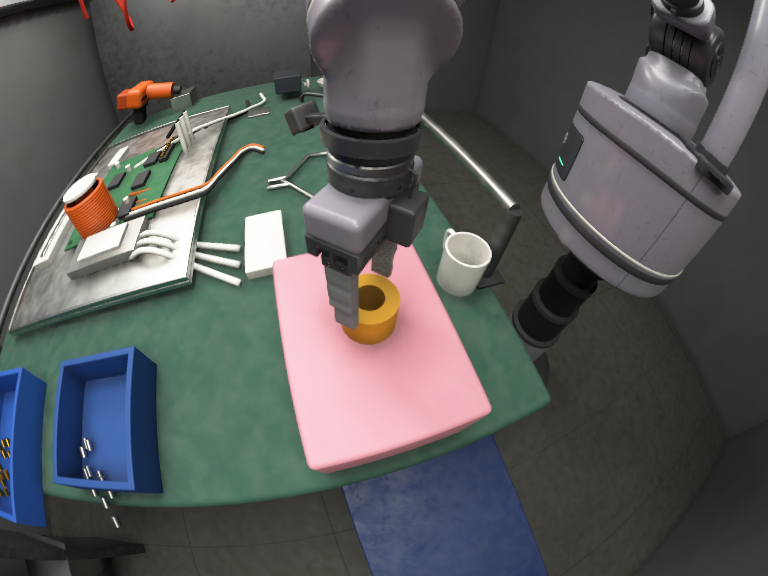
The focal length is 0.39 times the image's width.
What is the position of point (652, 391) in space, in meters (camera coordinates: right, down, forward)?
(1.557, 0.600, 1.170)

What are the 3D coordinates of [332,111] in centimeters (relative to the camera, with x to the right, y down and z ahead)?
(-3.0, -10.2, 15.2)

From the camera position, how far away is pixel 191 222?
0.63m

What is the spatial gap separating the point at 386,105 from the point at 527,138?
3177mm

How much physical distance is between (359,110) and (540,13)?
10.708 ft

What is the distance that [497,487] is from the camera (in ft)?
2.28

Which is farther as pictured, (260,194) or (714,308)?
(714,308)

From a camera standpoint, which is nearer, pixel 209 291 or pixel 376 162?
pixel 376 162

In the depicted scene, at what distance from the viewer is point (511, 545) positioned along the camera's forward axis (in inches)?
22.80

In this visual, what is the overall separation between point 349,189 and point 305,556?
119.6 cm

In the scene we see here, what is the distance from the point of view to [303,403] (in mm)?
307

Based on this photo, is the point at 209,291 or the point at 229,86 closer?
the point at 209,291

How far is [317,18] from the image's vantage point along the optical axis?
96 millimetres

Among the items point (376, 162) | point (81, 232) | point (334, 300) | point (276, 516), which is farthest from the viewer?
point (276, 516)

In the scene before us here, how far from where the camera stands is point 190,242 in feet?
1.86

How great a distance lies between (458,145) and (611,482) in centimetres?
154.3

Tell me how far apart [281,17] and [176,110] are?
1280mm

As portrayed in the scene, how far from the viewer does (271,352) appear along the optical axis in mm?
485

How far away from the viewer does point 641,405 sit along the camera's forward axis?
1.12m

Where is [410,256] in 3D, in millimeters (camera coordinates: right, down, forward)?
(40, -47, 448)

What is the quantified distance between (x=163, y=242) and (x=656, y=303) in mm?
2728

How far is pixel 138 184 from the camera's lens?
0.69 meters

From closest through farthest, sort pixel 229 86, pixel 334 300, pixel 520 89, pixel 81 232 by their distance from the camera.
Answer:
1. pixel 334 300
2. pixel 81 232
3. pixel 229 86
4. pixel 520 89
